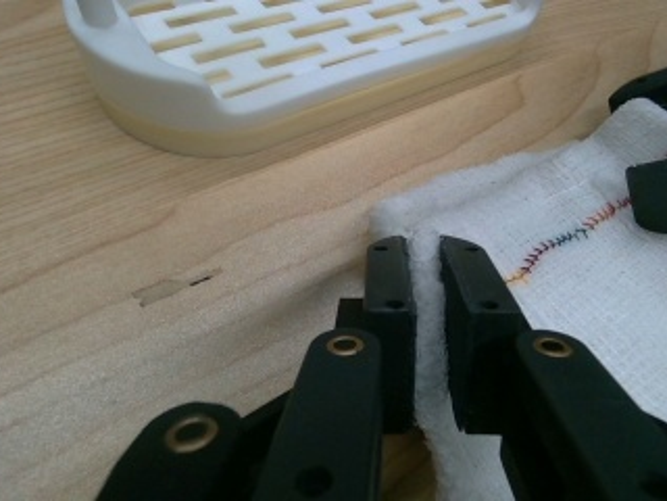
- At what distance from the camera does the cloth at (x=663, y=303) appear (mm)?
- 102 millimeters.
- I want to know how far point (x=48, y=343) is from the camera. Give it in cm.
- 10.0 centimeters.
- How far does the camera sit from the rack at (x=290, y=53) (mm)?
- 140 millimeters.
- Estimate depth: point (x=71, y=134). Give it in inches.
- 5.1 inches.
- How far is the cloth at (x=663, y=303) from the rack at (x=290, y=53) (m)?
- 0.124 meters.
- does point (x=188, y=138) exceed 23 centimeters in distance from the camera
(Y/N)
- N.
